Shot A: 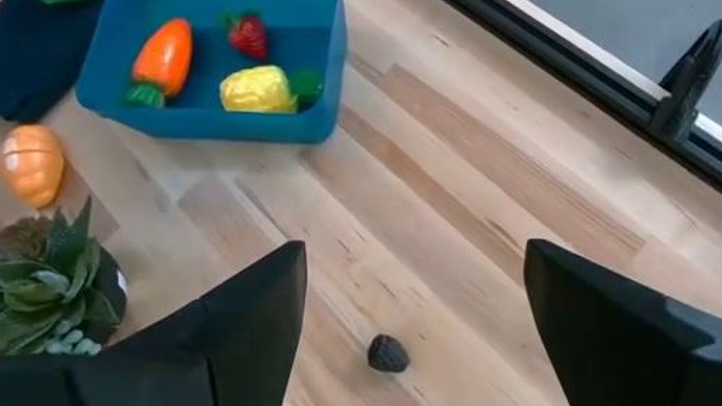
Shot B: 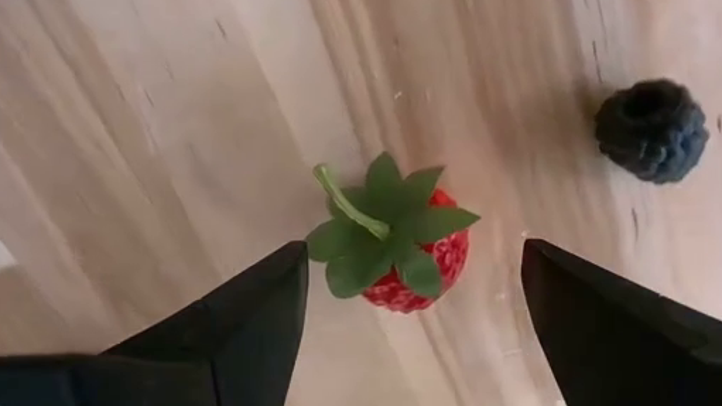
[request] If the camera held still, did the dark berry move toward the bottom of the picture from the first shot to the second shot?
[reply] no
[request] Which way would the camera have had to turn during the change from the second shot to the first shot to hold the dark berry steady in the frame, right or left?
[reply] left
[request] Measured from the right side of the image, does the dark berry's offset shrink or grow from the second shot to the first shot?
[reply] grow
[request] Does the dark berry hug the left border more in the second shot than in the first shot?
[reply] no
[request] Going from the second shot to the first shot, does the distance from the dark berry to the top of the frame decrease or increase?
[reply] increase
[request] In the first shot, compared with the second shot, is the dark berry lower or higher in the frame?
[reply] lower
